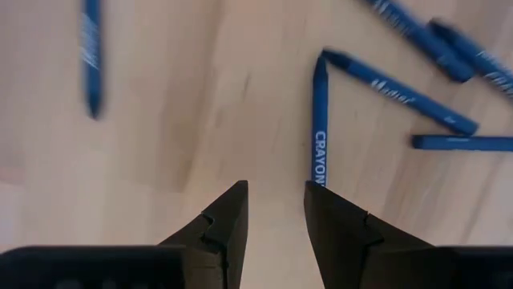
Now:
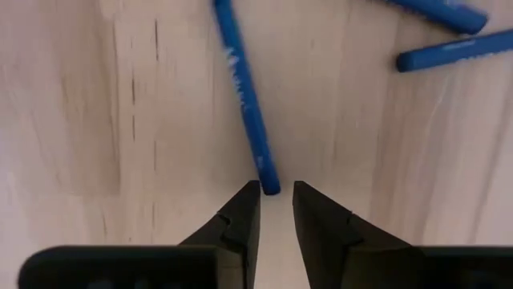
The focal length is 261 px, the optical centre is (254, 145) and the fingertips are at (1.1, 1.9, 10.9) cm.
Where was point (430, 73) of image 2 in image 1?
[434, 154]
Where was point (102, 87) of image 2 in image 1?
[196, 112]
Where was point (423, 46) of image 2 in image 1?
[432, 134]
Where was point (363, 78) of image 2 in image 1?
[386, 147]
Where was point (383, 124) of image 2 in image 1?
[394, 182]
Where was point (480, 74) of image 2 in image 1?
[470, 162]
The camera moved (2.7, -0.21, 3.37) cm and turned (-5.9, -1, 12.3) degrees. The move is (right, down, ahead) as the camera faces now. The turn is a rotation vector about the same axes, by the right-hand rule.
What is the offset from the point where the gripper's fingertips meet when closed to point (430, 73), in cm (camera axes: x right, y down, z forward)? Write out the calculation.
Match in image 1: (434, 154)
Lens distortion: small
Corrected for the turn = (434, 154) rotated by (5.9, 1, -12.3) degrees = (437, 87)
Disparity in y = 87 − 73 = 14 px
Pixels from centre = 87 − 145 = -58 px
Depth = (focal length × move down − pixels from centre × move ahead) / disparity = (261 × (-0.21) − (-58) × 3.37) / 14 = (-54.81 − (-195.46)) / 14 = 140.65 / 14 = 10.0 cm
Right of the camera = (x − centre x) × depth / focal length = (430 − 254) × 10.0 / 261 = 6.7 cm
Down from the camera = (y − centre y) × depth / focal length = (73 − 145) × 10.0 / 261 = -2.8 cm
From the fingertips = (right, down, depth) − fingertips = (6.7, -2.8, 10.0) − (1.1, 1.9, 10.9) = (5.6, -4.7, -0.9) cm
Between the fingers? no
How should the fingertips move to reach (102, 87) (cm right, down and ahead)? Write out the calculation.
Match in image 1: (196, 112)
Lens distortion: small
Corrected for the turn = (196, 112) rotated by (5.9, 1, -12.3) degrees = (191, 98)
Disparity in x = 191 − 102 = 89 px
Pixels from centre = 191 − 254 = -63 px
Depth = (focal length × move right − pixels from centre × move ahead) / disparity = (261 × 2.7 − (-63) × 3.37) / 89 = (704.7 − (-212.31)) / 89 = 917.01 / 89 = 10.3 cm
Right of the camera = (x − centre x) × depth / focal length = (102 − 254) × 10.3 / 261 = -6.0 cm
Down from the camera = (y − centre y) × depth / focal length = (87 − 145) × 10.3 / 261 = -2.3 cm
From the fingertips = (right, down, depth) − fingertips = (-6.0, -2.3, 10.3) − (1.1, 1.9, 10.9) = (-7.1, -4.2, -0.6) cm
Between the fingers? no
